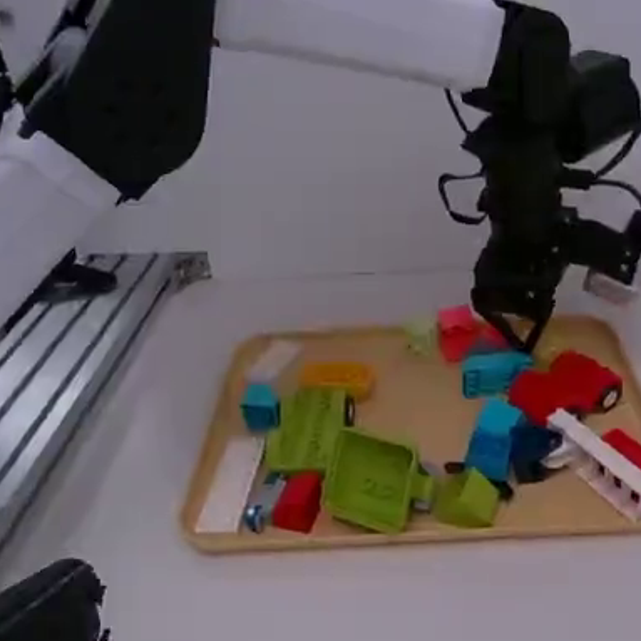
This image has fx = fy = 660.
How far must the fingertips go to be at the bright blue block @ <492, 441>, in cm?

About 42 cm.

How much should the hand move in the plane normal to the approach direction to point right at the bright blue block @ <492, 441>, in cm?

Right: 6 cm and down: 21 cm.

